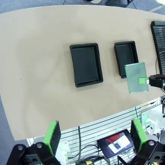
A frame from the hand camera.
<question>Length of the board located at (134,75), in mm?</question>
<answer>114 millimeters</answer>
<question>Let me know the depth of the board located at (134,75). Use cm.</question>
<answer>51.4 centimeters</answer>
